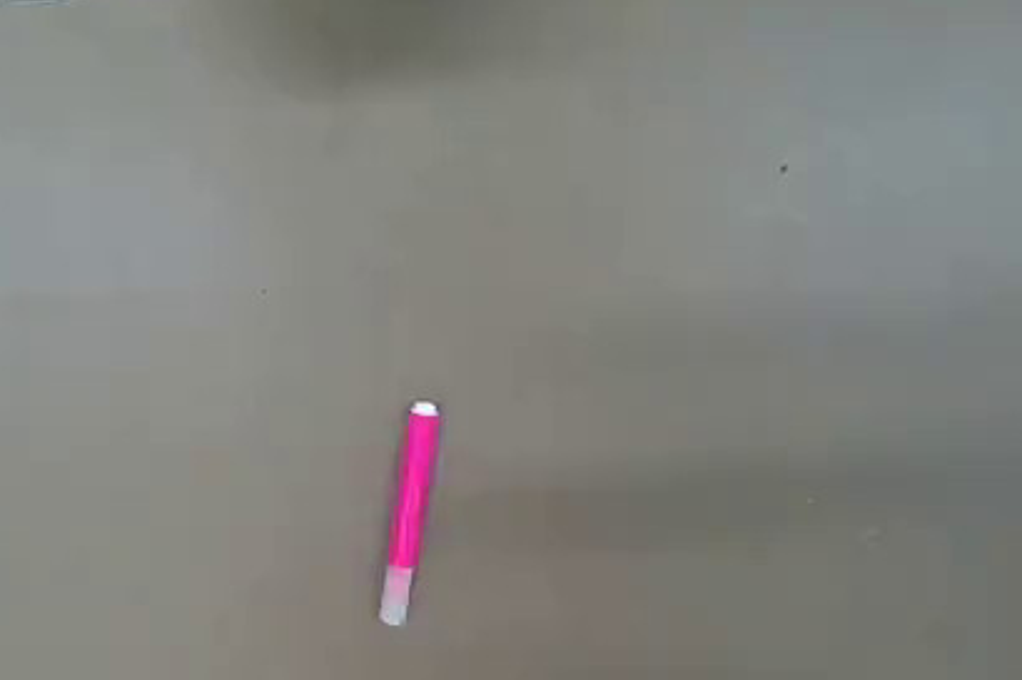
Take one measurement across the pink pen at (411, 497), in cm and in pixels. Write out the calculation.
Physical size ≈ 13.5 cm
Endpoints: (395, 626), (424, 402)
Size in the image = sqrt((424 - 395)^2 + (626 - 402)^2) = 226 px
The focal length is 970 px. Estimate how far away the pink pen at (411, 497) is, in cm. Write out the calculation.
Distance from the camera = focal length * physical size / size in the image = 970 * 13.5 / 226 = 57.9 cm
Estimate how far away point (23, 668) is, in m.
0.584
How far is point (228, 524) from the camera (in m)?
0.570
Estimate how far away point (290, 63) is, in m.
0.526
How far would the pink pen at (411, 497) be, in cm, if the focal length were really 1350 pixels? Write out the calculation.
Distance from the camera = focal length * physical size / size in the image = 1350 * 13.5 / 226 = 80.6 cm
